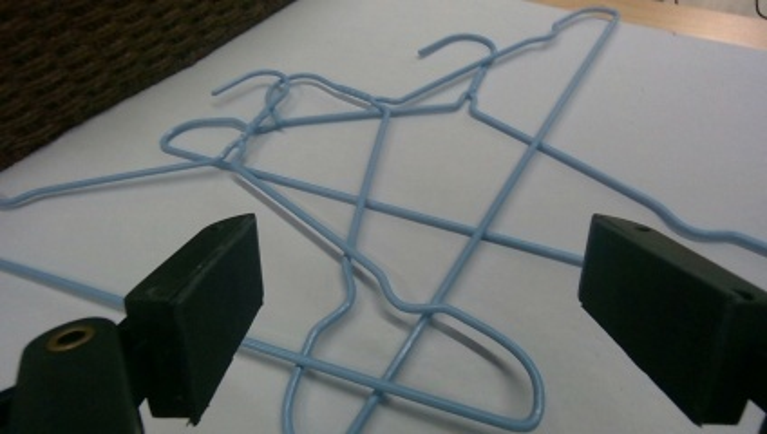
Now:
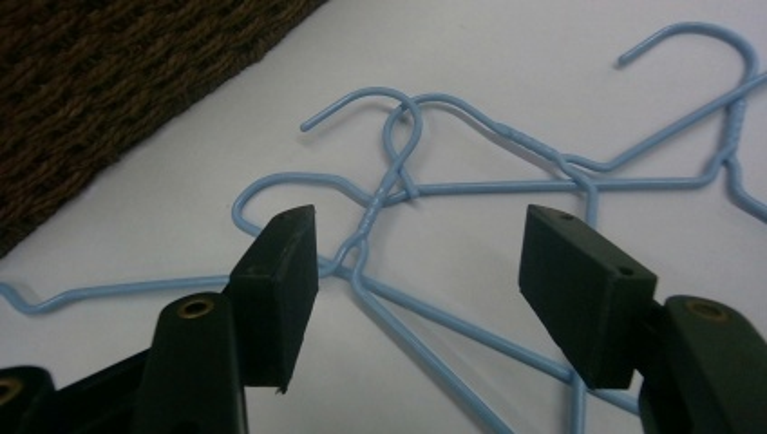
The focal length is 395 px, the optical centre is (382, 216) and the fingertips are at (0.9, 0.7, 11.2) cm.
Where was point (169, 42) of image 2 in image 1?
[125, 43]
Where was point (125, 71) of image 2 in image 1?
[94, 57]
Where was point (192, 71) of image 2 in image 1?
[141, 65]
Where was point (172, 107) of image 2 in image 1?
[125, 89]
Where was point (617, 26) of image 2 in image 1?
[422, 37]
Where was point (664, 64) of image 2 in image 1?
[445, 54]
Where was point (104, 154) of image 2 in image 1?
[72, 113]
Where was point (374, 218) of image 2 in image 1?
[250, 133]
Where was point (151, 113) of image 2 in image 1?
[109, 89]
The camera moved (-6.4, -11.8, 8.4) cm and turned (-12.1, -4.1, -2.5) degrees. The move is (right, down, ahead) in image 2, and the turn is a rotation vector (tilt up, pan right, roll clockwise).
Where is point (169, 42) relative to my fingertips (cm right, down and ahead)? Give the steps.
Match in image 1: (125, 43)
Lens distortion: small
With the camera's turn undone = (125, 43) rotated by (12.1, 4.1, 2.5) degrees = (144, -69)
Shift in y = -69 − 42 = -111 px
Pixels from centre = -69 − 216 = -285 px
Depth = (focal length × move down − pixels from centre × move ahead) ÷ shift = (395 × (-11.8) − (-285) × 8.4) ÷ (-111) = (-4661 − (-2394)) ÷ (-111) = -2267 ÷ (-111) = 20.4 cm
Right of the camera ≈ -11.1 cm
Down from the camera ≈ -9.1 cm
Offset = (right, down, depth) − fingertips = (-11.1, -9.1, 20.4) − (0.9, 0.7, 11.2) = (-12.0, -9.8, 9.2) cm
If I closed now, would that point be between the fingertips? no
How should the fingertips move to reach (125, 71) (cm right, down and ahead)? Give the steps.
Match in image 1: (94, 57)
Lens distortion: small
With the camera's turn undone = (94, 57) rotated by (12.1, 4.1, 2.5) degrees = (114, -52)
Shift in y = -52 − 71 = -123 px
Pixels from centre = -52 − 216 = -268 px
Depth = (focal length × move down − pixels from centre × move ahead) ÷ shift = (395 × (-11.8) − (-268) × 8.4) ÷ (-123) = (-4661 − (-2251.2)) ÷ (-123) = -2409.8 ÷ (-123) = 19.6 cm
Right of the camera ≈ -12.9 cm
Down from the camera ≈ -7.3 cm
Offset = (right, down, depth) − fingertips = (-12.9, -7.3, 19.6) − (0.9, 0.7, 11.2) = (-13.8, -8.0, 8.4) cm
If I closed now, would that point be between the fingertips? no
